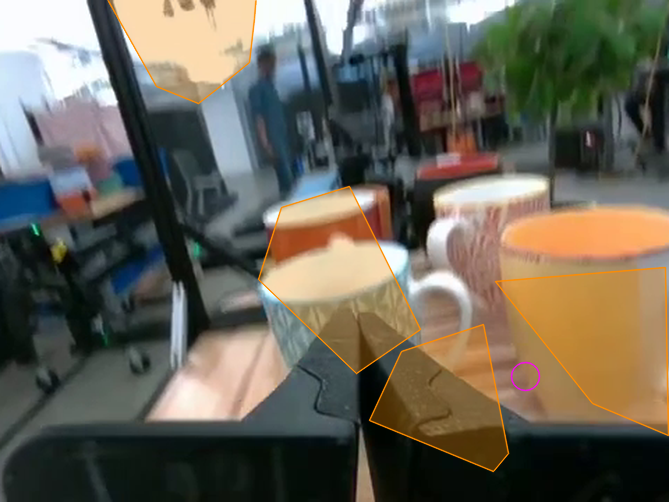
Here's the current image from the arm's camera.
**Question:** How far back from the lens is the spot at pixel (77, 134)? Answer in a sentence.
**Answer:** That's 348.7 centimeters.

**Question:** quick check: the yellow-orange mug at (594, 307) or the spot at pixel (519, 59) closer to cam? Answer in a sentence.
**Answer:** The yellow-orange mug at (594, 307) is the nearer one.

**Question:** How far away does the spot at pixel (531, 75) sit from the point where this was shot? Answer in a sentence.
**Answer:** That's 65.4 centimeters.

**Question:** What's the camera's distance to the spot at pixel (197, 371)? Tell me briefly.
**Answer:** Around 78.1 centimeters.

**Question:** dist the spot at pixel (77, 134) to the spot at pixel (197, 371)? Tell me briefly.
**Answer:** About 344.2 centimeters.

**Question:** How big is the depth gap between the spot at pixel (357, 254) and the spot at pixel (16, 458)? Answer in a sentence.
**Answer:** The spot at pixel (357, 254) is farther by 24.6 centimeters.

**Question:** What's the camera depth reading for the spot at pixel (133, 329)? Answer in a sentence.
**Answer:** The camera is 99.3 centimeters from the spot at pixel (133, 329).

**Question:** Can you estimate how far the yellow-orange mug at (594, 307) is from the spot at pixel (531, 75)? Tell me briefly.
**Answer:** Around 54.5 centimeters.

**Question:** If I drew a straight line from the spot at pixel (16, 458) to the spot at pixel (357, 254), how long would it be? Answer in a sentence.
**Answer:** I'd say 24.9 centimeters.

